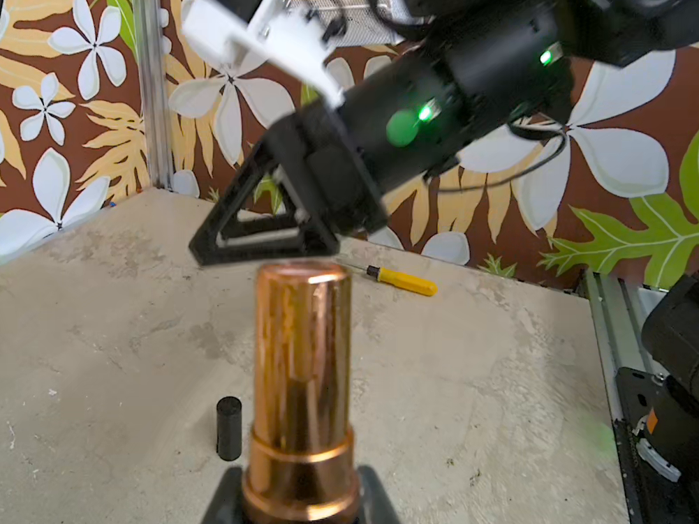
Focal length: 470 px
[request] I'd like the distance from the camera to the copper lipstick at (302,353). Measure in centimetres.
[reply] about 7.1 cm
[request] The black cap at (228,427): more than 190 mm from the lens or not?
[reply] yes
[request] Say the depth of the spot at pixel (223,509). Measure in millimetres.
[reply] about 82 mm
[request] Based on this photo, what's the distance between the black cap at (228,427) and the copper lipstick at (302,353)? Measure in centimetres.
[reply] about 33.0 cm
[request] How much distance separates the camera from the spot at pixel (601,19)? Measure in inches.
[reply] about 8.2 in
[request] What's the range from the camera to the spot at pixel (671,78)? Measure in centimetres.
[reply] about 56.6 cm
